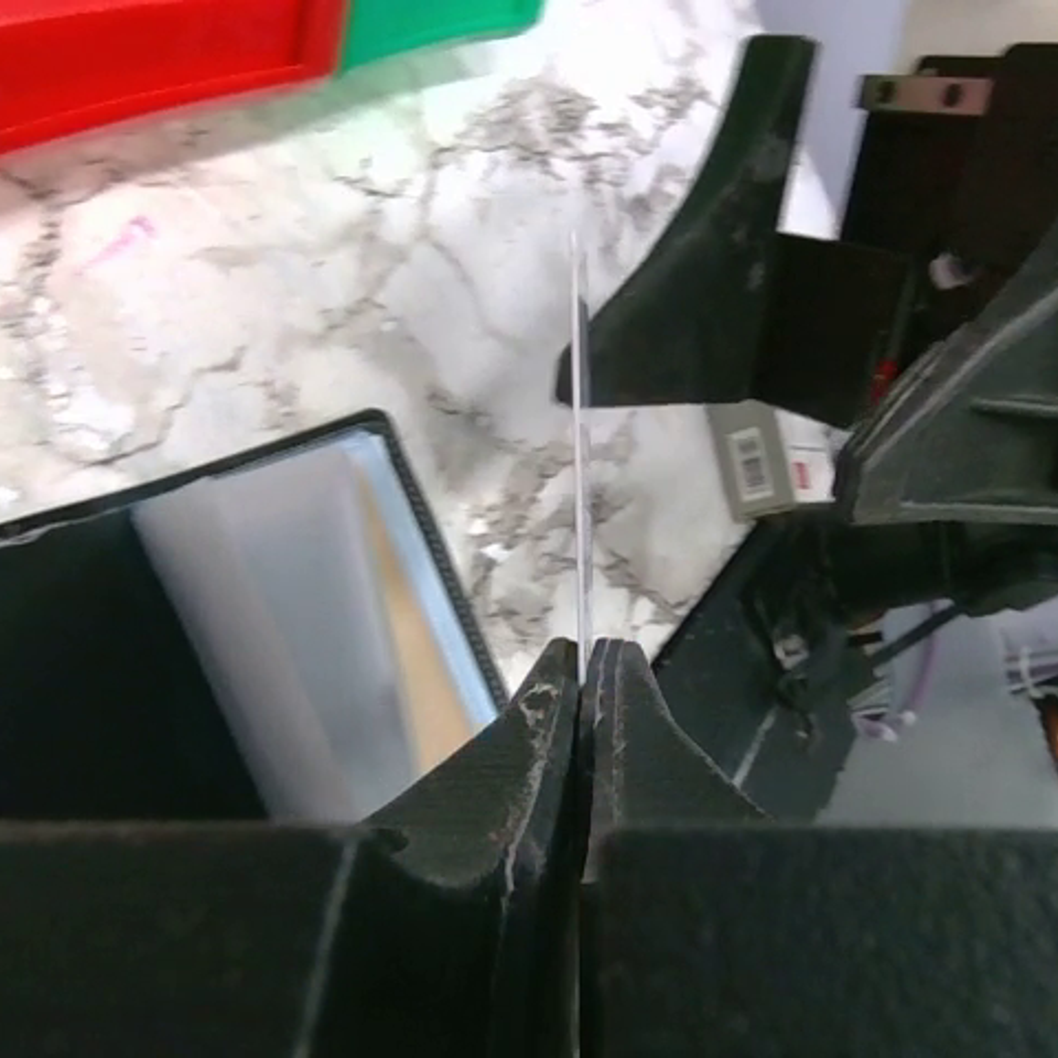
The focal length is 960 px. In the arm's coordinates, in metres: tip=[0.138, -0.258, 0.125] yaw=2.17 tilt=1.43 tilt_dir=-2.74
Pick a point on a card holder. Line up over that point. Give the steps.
Card holder: at (5, 629)
Where the gripper would land: (207, 755)
Error right in the image ≈ -0.045 m
Error up in the image ≈ 0.016 m
Image right, in the arm's axes = (cos(yaw), sin(yaw)) = (cos(2.17), sin(2.17)) = (-0.564, 0.826)
Image up, in the arm's axes = (-sin(yaw), cos(yaw)) = (-0.826, -0.564)
Move = error right × image right + error up × image up = -0.045 × (-0.564, 0.826) + 0.016 × (-0.826, -0.564) = (0.012, -0.046) m
Goal = tip + move = (0.138, -0.258) + (0.012, -0.046) = (0.150, -0.304) m
Distance to move = √(0.012² + (-0.046)²) = 0.048 m
Lined up to begin with (within 0.02 m)? 0.048 ≥ 0.02, so no
